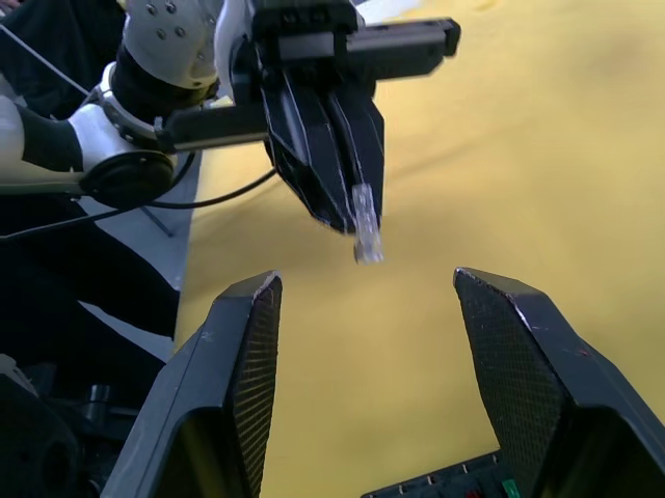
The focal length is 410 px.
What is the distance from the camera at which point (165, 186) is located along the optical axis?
336 mm

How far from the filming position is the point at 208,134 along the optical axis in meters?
0.157

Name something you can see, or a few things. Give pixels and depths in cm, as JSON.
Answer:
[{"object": "tiny pale fuse", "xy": [367, 224], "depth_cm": 10.6}]

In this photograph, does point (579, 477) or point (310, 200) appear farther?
point (310, 200)

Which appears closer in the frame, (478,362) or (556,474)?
(556,474)

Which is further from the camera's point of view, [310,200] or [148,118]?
[148,118]

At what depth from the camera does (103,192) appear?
314 mm

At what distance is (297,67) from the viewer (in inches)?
5.76

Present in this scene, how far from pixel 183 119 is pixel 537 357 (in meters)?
0.143

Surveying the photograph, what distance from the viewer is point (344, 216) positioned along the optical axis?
10.9cm

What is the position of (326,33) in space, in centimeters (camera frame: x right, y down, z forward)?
(-0.2, -7.7, 14.5)

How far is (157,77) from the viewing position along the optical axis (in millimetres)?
247

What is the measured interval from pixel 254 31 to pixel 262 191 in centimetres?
25.6

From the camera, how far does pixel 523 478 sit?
2.69 inches

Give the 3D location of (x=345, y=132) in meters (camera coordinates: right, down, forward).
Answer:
(0.004, -0.037, 0.128)

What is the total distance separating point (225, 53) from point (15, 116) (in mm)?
199

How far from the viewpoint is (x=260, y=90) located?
0.512 ft

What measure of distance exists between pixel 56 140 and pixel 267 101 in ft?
0.753
